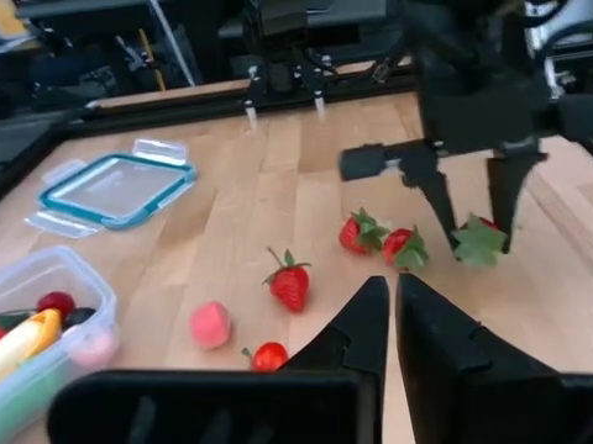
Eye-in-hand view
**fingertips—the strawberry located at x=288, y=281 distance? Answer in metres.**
0.207 m

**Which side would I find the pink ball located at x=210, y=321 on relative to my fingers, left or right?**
left

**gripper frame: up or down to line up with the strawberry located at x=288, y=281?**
down

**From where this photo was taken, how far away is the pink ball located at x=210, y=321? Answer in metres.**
0.283 m

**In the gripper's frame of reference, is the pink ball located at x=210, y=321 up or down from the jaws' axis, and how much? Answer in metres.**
0.105 m down

